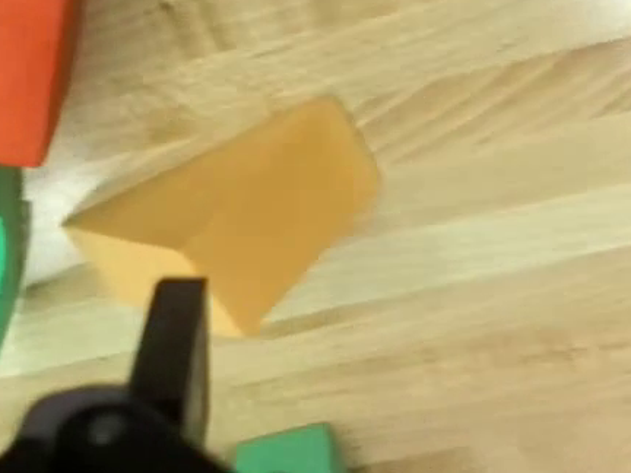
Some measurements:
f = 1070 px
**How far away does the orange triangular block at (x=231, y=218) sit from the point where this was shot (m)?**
0.313m

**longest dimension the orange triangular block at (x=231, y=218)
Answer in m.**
0.096m

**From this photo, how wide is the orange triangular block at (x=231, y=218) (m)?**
0.054m

